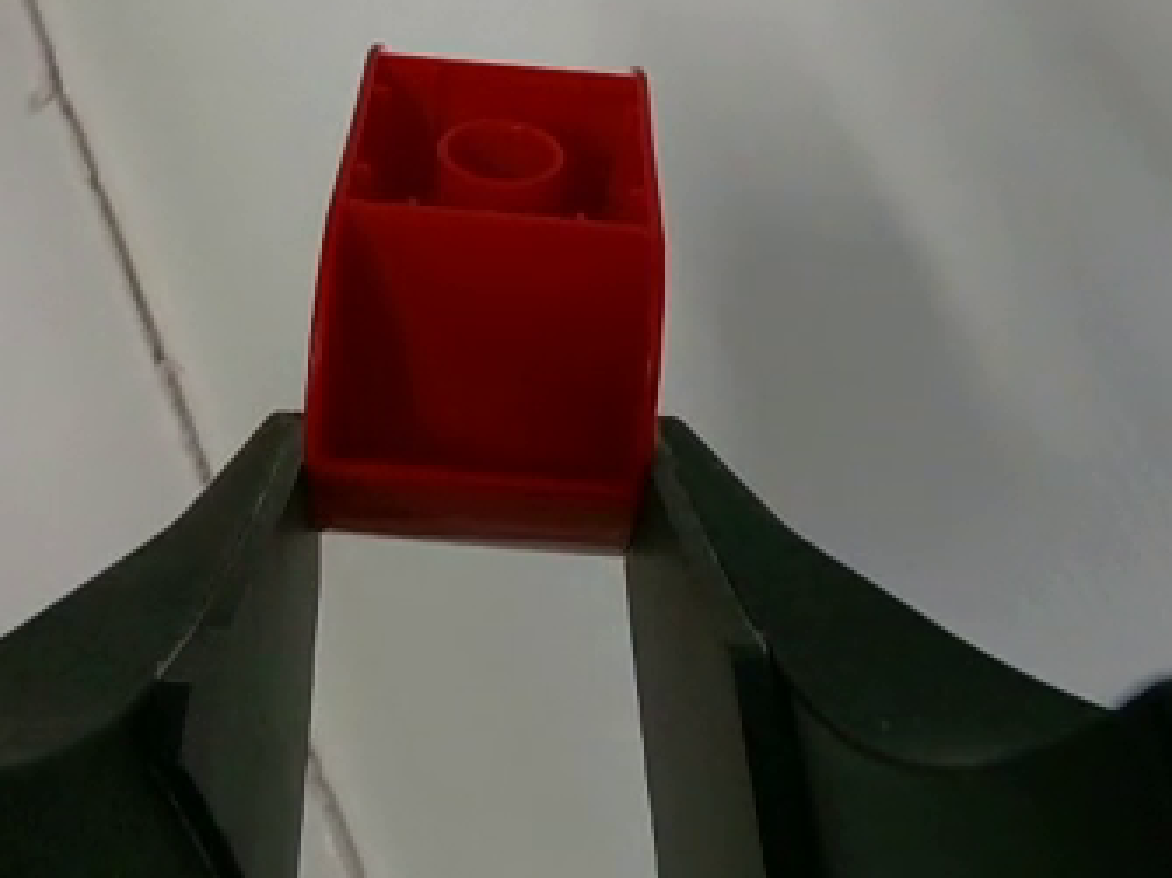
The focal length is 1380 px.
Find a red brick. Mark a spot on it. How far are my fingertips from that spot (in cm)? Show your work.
Where the fingertips would meet: at (475, 451), depth ≈ 14.9 cm
Red brick: at (484, 271), depth ≈ 12.9 cm
Ahead = object depth − fingertip depth = 12.9 − 14.9 = -2.0 cm
Right of the fingertips ≈ 0.1 cm
Down from the fingertips ≈ -2.0 cm
Total distance = √(ahead² + right² + down²) = √((-2.0)² + 0.1² + (-2.0)²) = 2.8 cm
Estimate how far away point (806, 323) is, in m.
0.32
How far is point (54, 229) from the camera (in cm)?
44.1
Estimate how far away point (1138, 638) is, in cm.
27.3
